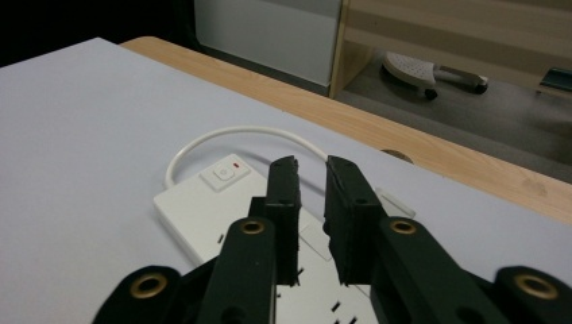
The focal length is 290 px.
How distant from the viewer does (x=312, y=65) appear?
1517mm

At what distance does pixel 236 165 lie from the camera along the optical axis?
266mm

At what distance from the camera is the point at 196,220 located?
22.4cm

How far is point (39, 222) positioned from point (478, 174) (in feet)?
1.46

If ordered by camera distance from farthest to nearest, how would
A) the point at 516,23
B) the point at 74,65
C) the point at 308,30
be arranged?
the point at 308,30 → the point at 516,23 → the point at 74,65

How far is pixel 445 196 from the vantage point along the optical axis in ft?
0.94

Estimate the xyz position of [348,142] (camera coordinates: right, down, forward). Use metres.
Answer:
(0.073, -0.022, 0.339)

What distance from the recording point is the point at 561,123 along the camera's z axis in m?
1.55

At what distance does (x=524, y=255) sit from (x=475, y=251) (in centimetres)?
4.0

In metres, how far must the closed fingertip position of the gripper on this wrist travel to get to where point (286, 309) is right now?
0.11

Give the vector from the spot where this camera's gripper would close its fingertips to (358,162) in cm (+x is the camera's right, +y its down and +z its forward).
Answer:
(6.9, -0.6, 20.4)

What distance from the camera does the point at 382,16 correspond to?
4.089ft

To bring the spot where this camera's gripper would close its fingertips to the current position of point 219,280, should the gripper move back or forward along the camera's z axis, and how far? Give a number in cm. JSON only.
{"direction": "back", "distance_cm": 5.8}

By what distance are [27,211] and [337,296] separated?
0.880 feet

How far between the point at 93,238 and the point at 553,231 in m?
0.40

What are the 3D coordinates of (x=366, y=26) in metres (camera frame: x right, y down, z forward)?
(0.359, -0.601, 1.296)

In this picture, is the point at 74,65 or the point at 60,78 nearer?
the point at 60,78

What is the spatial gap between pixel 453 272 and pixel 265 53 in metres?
1.68

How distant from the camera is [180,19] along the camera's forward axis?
4.088ft

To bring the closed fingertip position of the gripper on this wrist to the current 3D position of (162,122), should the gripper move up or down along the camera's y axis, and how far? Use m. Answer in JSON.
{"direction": "up", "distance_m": 0.054}

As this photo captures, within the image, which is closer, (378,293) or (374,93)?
(378,293)

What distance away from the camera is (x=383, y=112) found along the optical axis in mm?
1545

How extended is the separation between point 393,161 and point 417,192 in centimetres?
4.5

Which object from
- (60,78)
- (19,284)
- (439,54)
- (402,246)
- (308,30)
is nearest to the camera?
(402,246)

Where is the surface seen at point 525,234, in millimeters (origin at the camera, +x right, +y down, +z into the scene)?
(212, 64, 257)

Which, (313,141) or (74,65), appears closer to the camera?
(313,141)

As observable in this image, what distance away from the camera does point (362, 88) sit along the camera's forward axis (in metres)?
1.73
